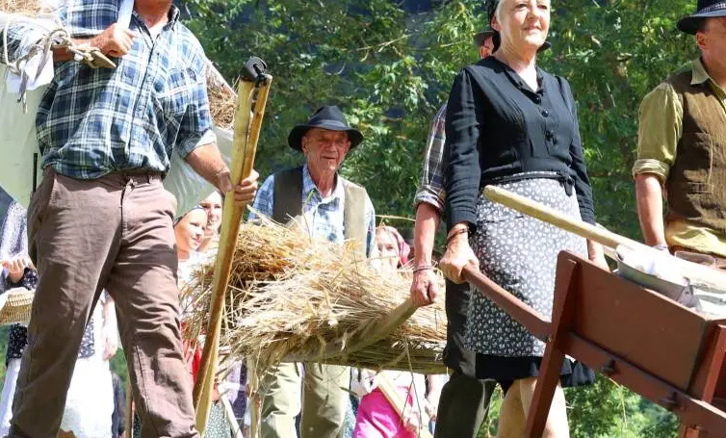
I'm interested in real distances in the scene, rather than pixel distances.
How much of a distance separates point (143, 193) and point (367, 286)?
1.60 metres

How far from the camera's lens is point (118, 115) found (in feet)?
32.8

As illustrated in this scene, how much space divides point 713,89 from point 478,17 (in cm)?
1528

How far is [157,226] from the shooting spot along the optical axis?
10.1m

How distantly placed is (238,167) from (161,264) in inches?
19.1

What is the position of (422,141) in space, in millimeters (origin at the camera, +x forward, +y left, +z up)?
(26568, -594, 782)

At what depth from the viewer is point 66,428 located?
14.0m

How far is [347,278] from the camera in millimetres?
11495

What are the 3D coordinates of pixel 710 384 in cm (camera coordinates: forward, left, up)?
(773, -101, -48)

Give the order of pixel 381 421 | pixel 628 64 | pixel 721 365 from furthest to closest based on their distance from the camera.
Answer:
pixel 628 64 > pixel 381 421 > pixel 721 365

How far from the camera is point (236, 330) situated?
447 inches

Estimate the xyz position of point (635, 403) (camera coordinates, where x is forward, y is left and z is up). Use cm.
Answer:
(3598, -370, -251)

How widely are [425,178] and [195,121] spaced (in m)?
0.96

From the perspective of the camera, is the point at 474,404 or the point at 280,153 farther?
the point at 280,153

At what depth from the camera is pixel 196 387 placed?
428 inches

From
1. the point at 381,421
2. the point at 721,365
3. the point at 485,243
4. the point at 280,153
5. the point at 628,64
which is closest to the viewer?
the point at 721,365

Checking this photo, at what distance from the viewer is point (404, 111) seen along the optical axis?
2749 centimetres

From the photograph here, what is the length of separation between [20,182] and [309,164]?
159 inches

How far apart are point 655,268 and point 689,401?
0.65 meters

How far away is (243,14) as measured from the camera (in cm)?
6342

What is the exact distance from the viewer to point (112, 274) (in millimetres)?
10028

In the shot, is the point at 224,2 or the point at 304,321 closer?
the point at 304,321

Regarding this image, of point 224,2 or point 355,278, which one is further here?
point 224,2
